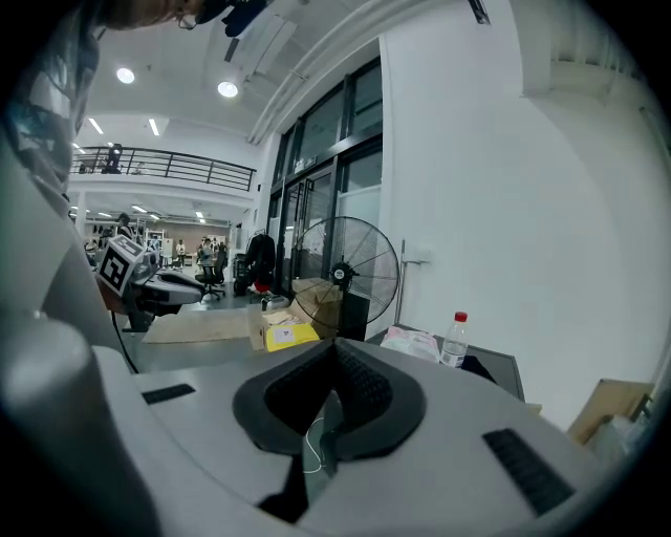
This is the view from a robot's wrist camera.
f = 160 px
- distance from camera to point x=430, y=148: 866 mm
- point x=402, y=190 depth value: 1054 mm
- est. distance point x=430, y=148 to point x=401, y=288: 1017 mm
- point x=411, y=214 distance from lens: 1012 mm
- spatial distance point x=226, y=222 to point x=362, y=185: 6088 mm
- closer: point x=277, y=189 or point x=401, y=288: point x=401, y=288
